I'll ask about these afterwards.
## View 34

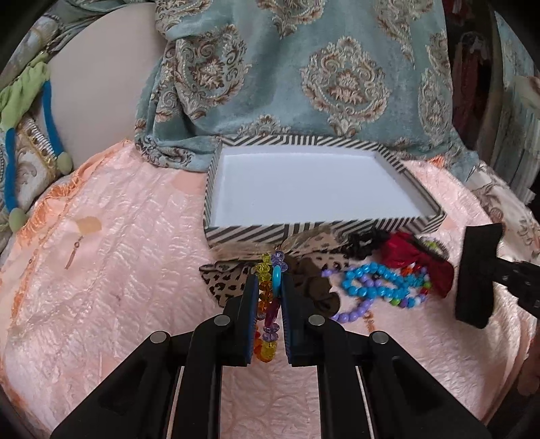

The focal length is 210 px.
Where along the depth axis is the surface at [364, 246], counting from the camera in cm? 20.5cm
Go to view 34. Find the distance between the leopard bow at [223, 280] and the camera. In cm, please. 17.2cm
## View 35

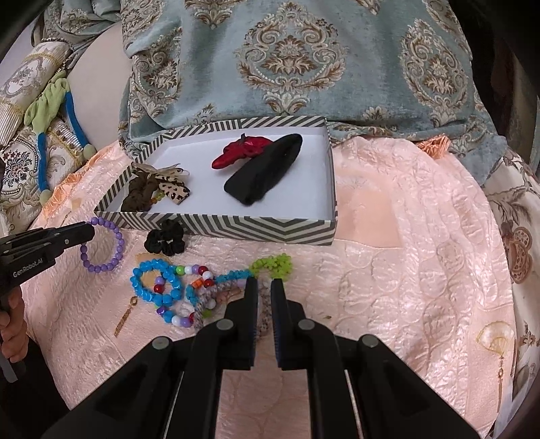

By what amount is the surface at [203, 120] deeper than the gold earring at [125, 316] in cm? 22.2cm
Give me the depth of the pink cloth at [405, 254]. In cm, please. 16.7cm
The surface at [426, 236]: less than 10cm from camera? no
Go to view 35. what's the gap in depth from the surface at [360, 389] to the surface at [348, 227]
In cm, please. 14.7cm
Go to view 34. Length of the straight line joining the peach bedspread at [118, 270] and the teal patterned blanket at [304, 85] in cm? 45.3cm
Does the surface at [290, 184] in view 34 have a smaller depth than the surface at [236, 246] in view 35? no
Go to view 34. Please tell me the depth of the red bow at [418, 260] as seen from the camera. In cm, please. 19.0cm
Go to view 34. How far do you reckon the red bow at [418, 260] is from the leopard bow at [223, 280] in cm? 21.0cm
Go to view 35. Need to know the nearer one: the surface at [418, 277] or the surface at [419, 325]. the surface at [419, 325]
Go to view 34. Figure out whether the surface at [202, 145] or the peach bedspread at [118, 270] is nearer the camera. the peach bedspread at [118, 270]
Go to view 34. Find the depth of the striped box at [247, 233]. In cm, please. 20.2cm
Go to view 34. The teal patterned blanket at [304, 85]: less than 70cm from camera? yes
